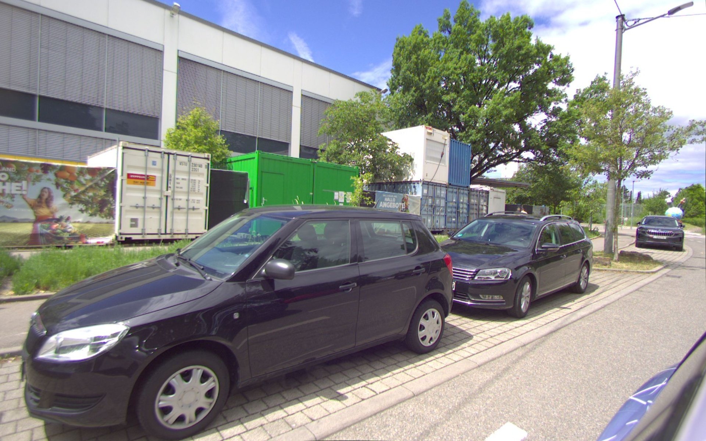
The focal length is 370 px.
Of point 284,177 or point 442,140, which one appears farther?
point 442,140

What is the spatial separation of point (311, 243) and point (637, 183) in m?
46.4

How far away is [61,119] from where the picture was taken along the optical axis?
16.3 metres

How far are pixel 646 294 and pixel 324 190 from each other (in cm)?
1040

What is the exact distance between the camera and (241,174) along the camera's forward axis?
12510mm

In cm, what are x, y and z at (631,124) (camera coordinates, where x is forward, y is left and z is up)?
(1084, -841, 264)

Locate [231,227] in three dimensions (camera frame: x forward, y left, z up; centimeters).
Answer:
(382, 122, -11)

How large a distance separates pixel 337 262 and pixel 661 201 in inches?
3237

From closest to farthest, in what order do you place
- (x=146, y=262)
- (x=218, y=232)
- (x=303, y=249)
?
(x=146, y=262), (x=218, y=232), (x=303, y=249)

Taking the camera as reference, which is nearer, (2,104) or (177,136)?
(177,136)

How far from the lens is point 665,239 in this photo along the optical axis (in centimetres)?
1763

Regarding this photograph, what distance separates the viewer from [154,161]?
1044 centimetres

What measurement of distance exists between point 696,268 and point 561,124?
15.4 meters

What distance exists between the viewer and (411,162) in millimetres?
19632

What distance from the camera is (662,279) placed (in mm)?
8985

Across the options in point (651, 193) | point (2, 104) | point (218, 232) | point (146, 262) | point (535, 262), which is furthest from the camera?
point (651, 193)

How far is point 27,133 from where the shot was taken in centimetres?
1546

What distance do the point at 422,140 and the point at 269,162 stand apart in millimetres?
9346

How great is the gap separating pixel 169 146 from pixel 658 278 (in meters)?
15.3

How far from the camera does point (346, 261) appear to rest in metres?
4.73

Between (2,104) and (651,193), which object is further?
(651,193)

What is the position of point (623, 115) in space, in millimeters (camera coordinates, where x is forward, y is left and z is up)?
(11023, -8306, 2937)

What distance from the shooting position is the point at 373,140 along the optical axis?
57.4 ft
